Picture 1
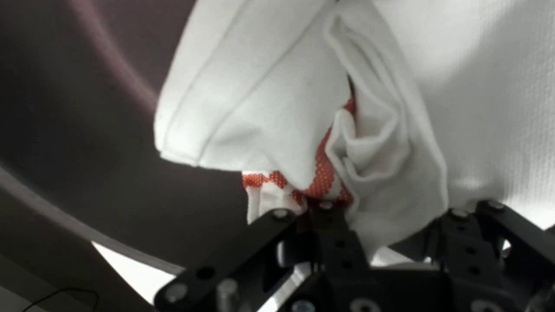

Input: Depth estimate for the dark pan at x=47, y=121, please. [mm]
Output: 132 mm
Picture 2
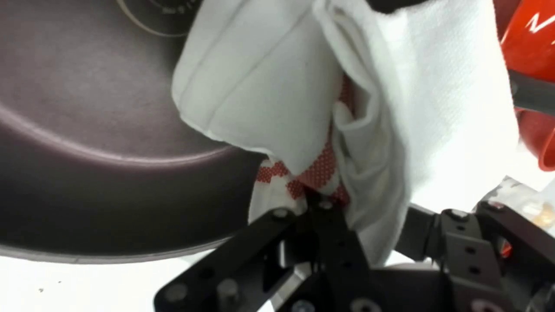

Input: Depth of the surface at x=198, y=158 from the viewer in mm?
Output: 245 mm
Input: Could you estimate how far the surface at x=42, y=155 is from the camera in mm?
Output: 188 mm
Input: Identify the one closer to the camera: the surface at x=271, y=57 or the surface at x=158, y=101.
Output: the surface at x=271, y=57
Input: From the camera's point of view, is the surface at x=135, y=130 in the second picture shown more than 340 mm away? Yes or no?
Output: no
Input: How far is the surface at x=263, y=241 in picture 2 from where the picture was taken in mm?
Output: 106 mm
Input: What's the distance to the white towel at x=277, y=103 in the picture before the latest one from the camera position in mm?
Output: 127 mm
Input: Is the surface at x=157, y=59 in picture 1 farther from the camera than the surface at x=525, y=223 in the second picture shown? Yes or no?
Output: yes
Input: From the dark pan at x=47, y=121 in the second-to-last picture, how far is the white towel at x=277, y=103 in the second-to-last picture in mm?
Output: 96 mm
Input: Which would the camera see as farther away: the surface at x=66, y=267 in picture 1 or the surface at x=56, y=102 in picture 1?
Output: the surface at x=66, y=267 in picture 1
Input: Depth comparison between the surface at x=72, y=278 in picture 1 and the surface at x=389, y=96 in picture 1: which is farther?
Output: the surface at x=72, y=278 in picture 1
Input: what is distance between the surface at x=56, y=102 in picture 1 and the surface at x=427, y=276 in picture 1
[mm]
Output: 155 mm
